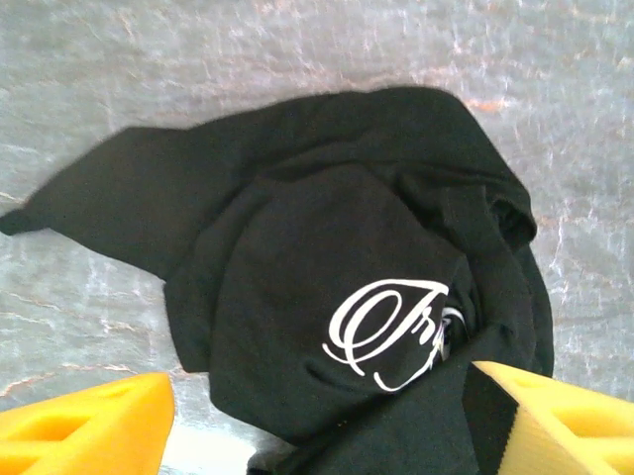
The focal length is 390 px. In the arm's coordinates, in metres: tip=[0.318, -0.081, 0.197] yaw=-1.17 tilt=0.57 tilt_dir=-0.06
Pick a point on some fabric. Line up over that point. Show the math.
Fabric: at (313, 230)
Going straight down, the gripper lands at: (255, 311)
Offset right in the picture ≈ 0.036 m
Offset up in the picture ≈ 0.048 m
Picture right, in the arm's axes = (cos(yaw), sin(yaw)) = (cos(-1.17), sin(-1.17)) = (0.390, -0.921)
Picture up, in the arm's axes = (-sin(yaw), cos(yaw)) = (0.921, 0.390)
Move = offset right · picture right + offset up · picture up = 0.036 · (0.390, -0.921) + 0.048 · (0.921, 0.390) = (0.058, -0.014) m
Goal = tip + move = (0.318, -0.081) + (0.058, -0.014) = (0.376, -0.095) m
Length of the move = √(0.058² + (-0.014)²) = 0.060 m
Lined up to begin with (within 0.02 m)? 0.060 ≥ 0.02, so no
